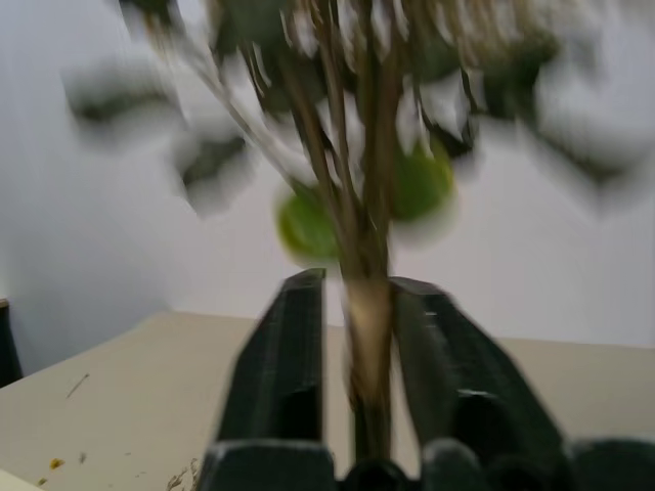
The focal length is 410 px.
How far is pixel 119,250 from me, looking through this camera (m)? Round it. About 0.83 meters.
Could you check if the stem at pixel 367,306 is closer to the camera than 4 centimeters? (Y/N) N
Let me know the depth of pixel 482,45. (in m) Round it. That's 0.09 meters.
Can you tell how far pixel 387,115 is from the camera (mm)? Pixel 387,115 sits about 92 millimeters away.
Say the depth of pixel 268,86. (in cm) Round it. It's 9 centimeters away.
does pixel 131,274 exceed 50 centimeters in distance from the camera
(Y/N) Y
